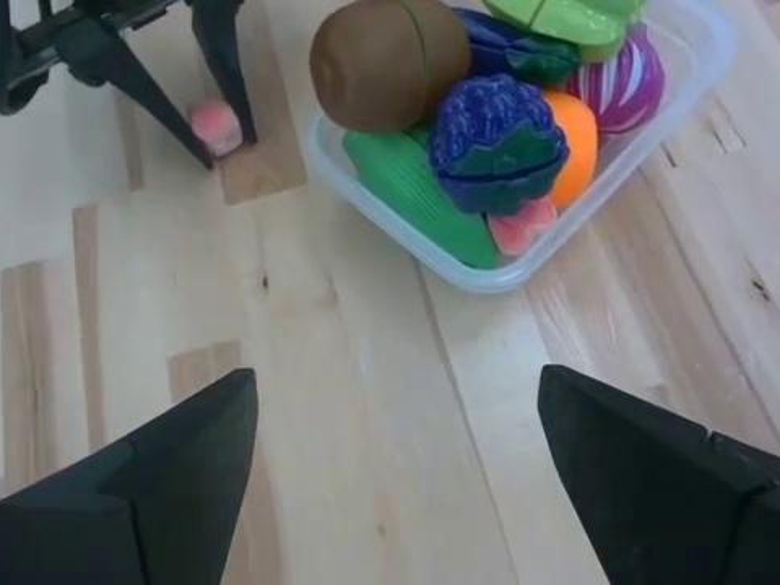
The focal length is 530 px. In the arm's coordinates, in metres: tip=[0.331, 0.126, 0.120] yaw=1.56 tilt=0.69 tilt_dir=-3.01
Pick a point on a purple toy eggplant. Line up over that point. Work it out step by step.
Purple toy eggplant: pixel (530, 56)
Spot straight below the gripper: (407, 433)
Offset right in the image: about 0.054 m
Offset up in the image: about 0.145 m
Image right, in the arm's axes = (cos(yaw), sin(yaw)) = (cos(1.56), sin(1.56)) = (0.011, 1.000)
Image up, in the arm's axes = (-sin(yaw), cos(yaw)) = (-1.000, 0.011)
Move = offset right * image right + offset up * image up = 0.054 * (0.011, 1.000) + 0.145 * (-1.000, 0.011) = (-0.144, 0.056) m
Target = tip + move = (0.331, 0.126) + (-0.144, 0.056) = (0.187, 0.182) m
Length of the move = sqrt((-0.144)^2 + 0.056^2) = 0.155 m
Lined up before the move (within 0.02 m)? 0.155 >= 0.02, so no
